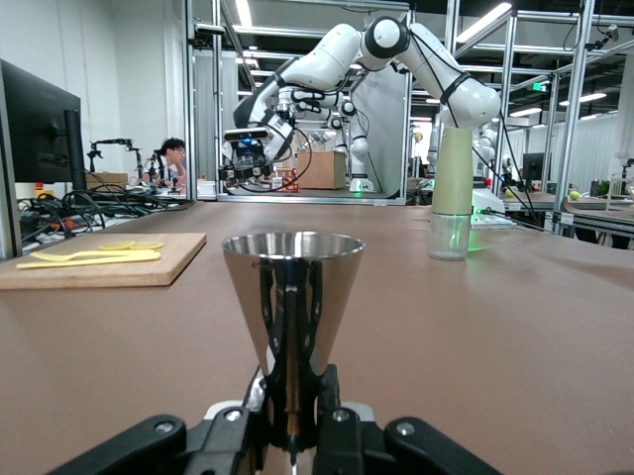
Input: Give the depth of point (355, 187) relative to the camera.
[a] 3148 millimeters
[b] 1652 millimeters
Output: a
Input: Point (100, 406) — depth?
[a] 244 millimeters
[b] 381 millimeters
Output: a
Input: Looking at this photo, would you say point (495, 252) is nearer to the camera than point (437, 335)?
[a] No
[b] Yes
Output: a
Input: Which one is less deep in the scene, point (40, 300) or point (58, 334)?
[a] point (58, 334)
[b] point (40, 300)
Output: a
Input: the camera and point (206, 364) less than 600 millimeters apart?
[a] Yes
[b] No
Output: a
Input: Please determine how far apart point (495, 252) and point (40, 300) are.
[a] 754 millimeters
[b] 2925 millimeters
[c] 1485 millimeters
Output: a
